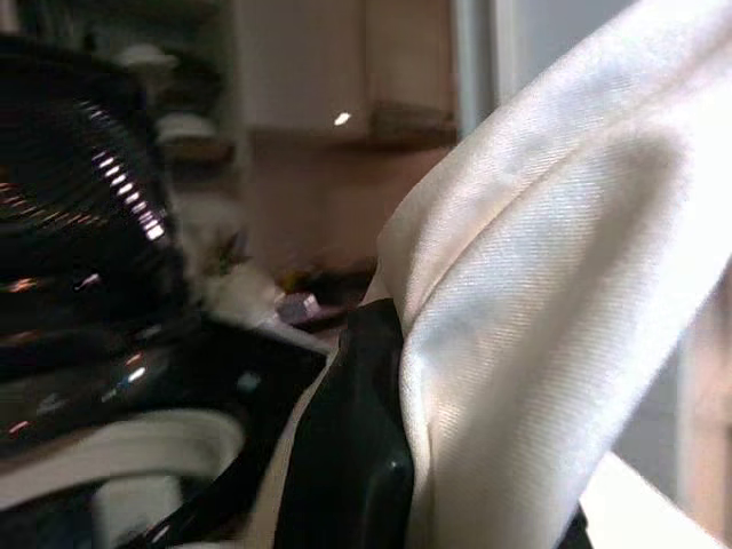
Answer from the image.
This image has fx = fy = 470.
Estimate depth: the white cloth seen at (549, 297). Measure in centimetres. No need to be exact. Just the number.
6
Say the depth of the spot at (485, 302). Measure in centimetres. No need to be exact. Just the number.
7
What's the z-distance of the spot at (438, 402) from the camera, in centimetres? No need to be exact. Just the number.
7
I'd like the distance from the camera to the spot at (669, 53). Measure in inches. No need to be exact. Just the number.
3
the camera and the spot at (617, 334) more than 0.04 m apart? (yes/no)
yes
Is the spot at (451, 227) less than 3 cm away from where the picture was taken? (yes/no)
no
